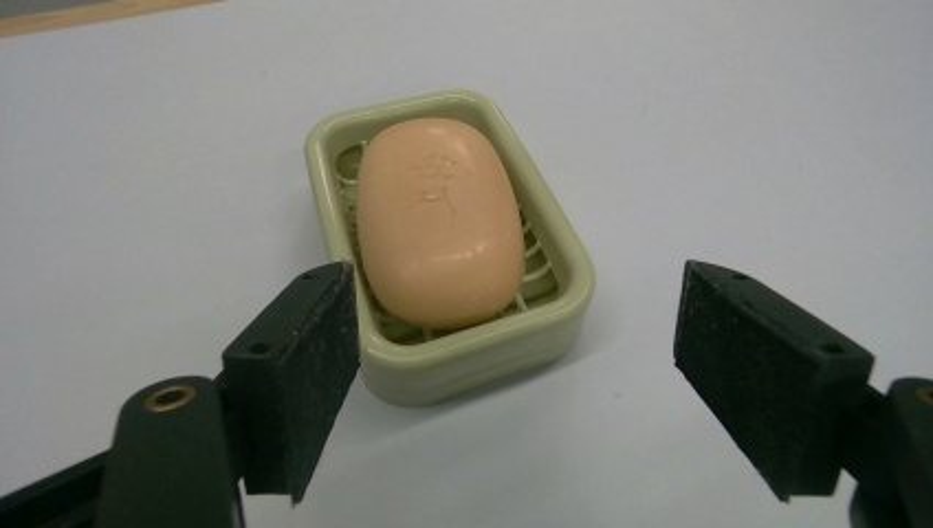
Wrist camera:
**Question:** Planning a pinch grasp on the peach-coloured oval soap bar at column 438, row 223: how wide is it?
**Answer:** About 0.056 meters across.

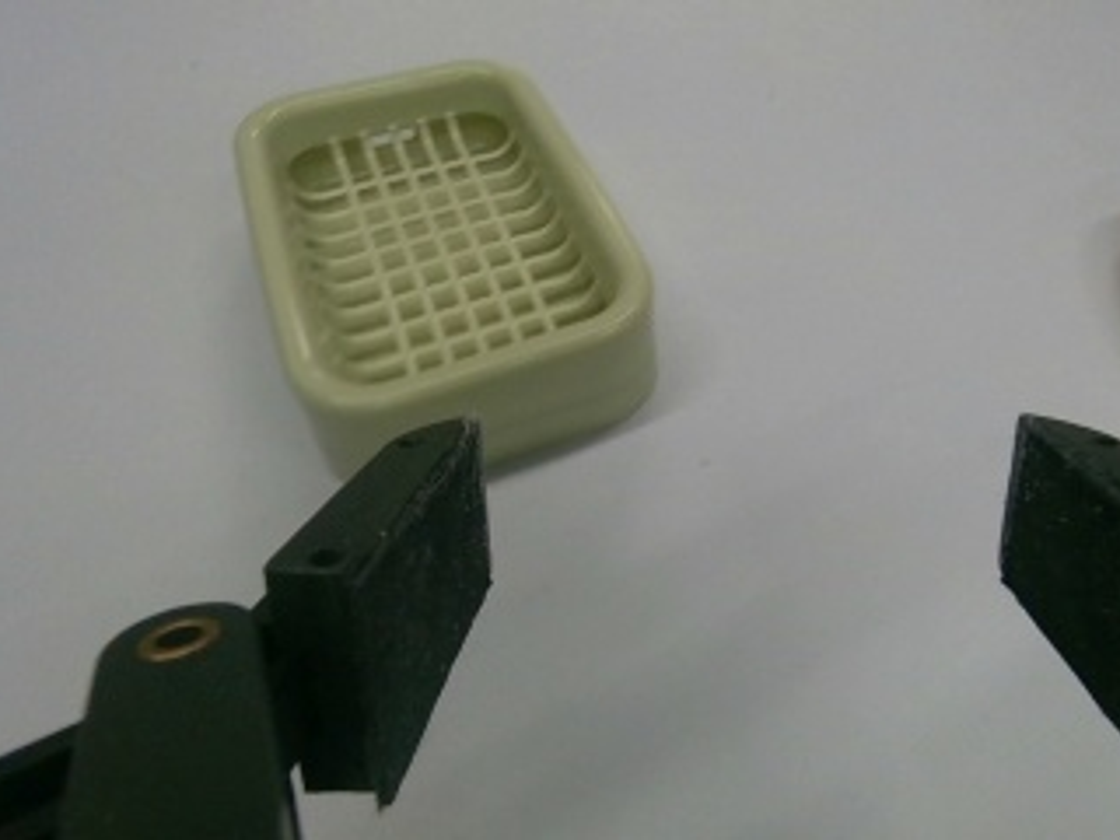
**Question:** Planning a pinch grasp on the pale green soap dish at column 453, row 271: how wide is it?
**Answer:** About 0.083 meters across.

